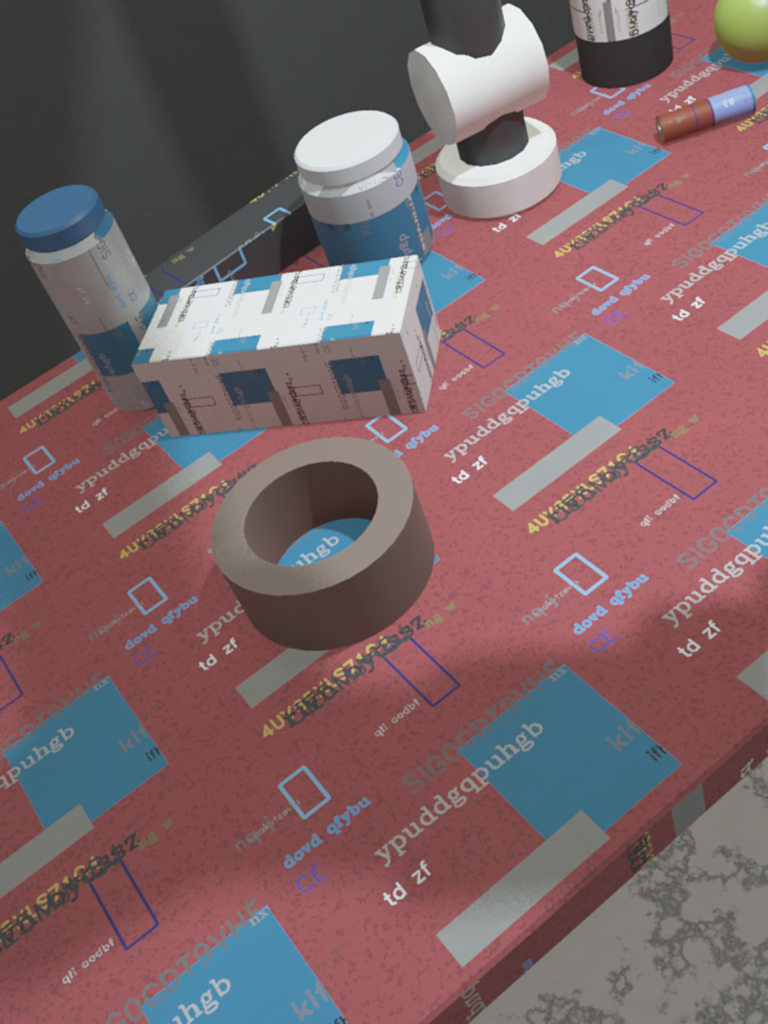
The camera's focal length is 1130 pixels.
**camera to the box at (292, 348) distance pls
Report lengths in cm.**
69.0 centimeters.

**Depth reading at the jar at (92, 284) (cm)?**
The depth is 71.4 centimeters.

**The battery at (706, 114) is how far from the camera (cm)?**
83.0 centimeters, roughly.

**Compute the depth of the spot at (277, 2) in camera coordinates. Report lengths in cm.**
The camera is 113.3 centimeters from the spot at (277, 2).

**Camera distance of the spot at (206, 517) (cm)?**
70.1 centimeters or so.

